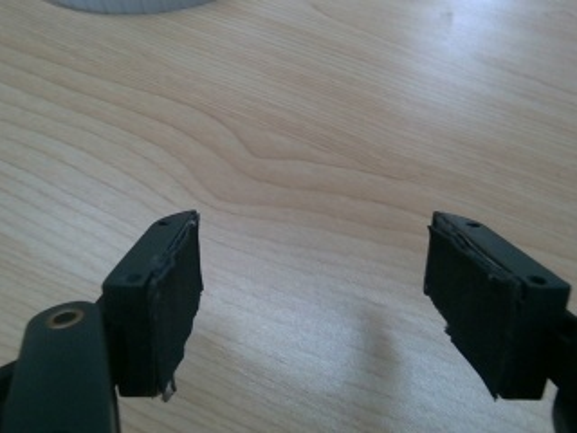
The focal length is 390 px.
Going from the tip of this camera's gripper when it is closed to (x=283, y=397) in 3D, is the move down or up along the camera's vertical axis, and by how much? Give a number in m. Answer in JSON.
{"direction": "down", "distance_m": 0.048}

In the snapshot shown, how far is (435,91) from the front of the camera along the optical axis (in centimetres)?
18.5

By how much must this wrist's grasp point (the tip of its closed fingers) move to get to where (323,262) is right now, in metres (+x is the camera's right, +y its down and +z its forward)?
(0.006, 0.010, 0.026)

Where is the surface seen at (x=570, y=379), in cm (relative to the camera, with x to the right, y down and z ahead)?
(4.6, 2.7, 6.4)

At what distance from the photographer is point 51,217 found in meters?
0.14

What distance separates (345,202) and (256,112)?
2.31 inches

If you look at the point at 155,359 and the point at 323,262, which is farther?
the point at 323,262

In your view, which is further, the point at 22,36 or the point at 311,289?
the point at 22,36

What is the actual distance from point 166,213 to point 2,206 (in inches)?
2.46

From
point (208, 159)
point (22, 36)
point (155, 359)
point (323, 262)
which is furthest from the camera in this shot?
point (22, 36)

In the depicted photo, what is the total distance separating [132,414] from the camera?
11.2cm

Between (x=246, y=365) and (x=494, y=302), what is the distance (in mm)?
76

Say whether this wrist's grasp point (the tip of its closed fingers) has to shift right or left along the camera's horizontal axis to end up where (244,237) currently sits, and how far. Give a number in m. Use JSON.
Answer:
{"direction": "left", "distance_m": 0.023}

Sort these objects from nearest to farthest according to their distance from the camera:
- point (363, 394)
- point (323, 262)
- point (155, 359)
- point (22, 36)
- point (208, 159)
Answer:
point (155, 359) < point (363, 394) < point (323, 262) < point (208, 159) < point (22, 36)

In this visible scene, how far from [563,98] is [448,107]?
57 mm

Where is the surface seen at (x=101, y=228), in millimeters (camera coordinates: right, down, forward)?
(-69, 4, 142)

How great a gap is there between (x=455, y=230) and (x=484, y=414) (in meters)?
0.07

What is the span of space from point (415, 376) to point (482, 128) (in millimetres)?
112

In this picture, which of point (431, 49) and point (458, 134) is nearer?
point (458, 134)

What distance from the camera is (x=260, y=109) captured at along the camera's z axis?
17.5 centimetres

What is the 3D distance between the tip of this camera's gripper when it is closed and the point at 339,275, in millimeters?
30

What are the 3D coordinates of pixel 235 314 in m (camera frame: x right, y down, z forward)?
(-0.018, 0.032, 0.128)

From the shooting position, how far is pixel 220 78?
0.605 ft

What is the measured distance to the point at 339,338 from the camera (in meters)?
0.13

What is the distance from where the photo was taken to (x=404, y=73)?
0.626ft

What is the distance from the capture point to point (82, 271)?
0.439 feet

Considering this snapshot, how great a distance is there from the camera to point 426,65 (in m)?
0.19
